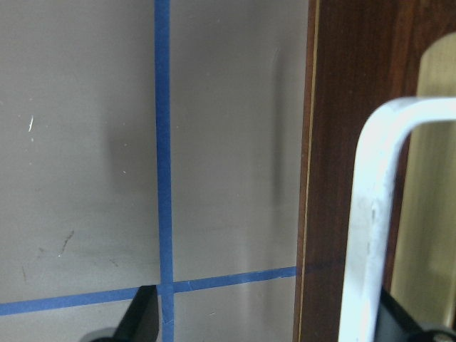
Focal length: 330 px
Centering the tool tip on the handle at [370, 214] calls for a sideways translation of 4 cm right.
